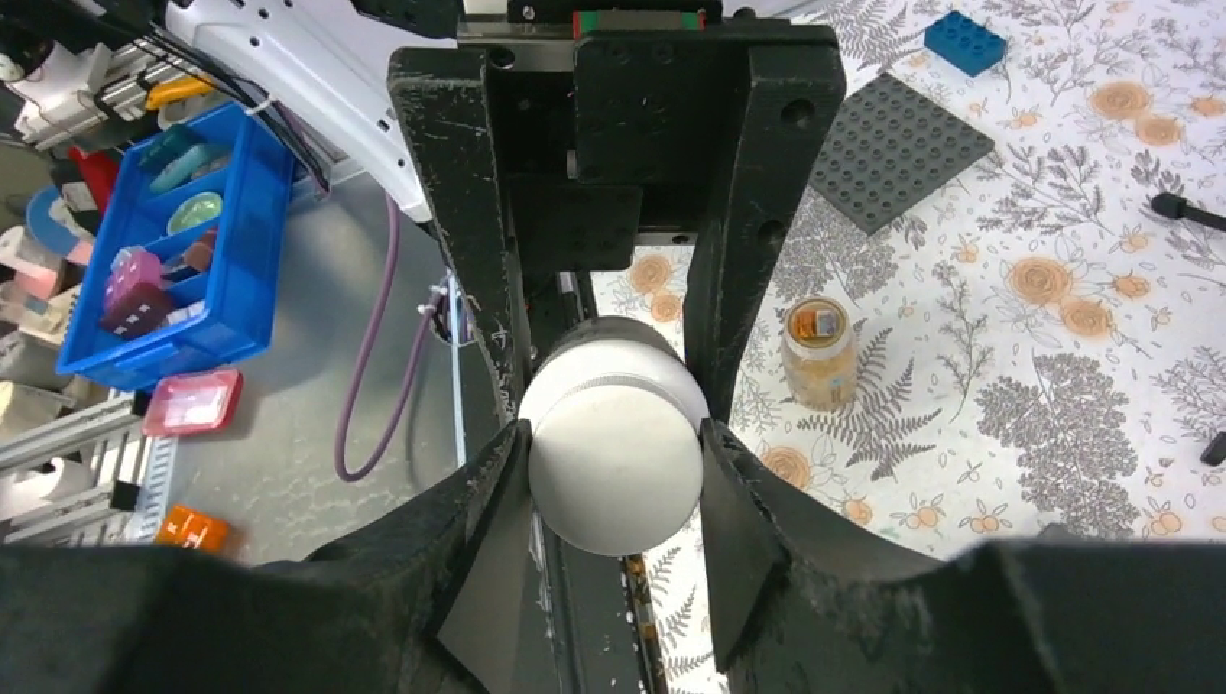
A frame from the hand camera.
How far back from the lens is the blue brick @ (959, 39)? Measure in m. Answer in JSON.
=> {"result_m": 0.558}
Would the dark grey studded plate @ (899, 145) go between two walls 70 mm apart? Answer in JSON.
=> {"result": false}
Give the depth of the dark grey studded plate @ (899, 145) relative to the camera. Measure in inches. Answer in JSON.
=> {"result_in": 21.2}
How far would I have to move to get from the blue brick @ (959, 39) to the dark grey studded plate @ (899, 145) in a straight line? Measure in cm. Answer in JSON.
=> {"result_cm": 12.1}
